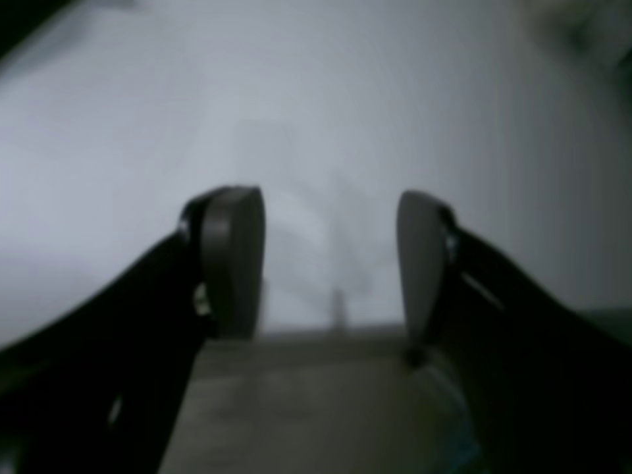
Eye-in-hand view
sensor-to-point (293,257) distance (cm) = 23.0
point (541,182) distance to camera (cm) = 35.4
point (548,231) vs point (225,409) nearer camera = point (225,409)
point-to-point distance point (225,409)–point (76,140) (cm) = 16.1
